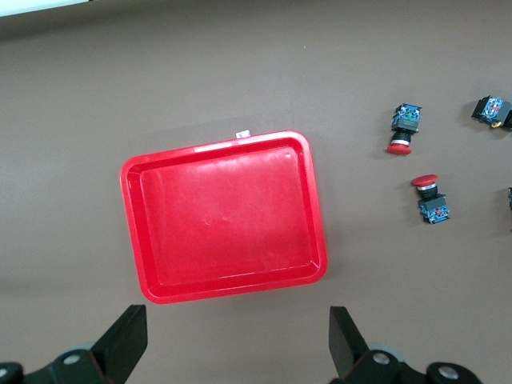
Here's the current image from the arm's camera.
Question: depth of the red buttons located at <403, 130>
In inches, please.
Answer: Depth: 20.1 inches.

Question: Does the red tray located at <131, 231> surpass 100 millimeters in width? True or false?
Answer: True.

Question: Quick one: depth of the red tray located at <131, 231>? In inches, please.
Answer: About 21.1 inches.

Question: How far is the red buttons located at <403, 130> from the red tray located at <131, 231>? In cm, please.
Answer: Straight line: 49.2 centimeters.

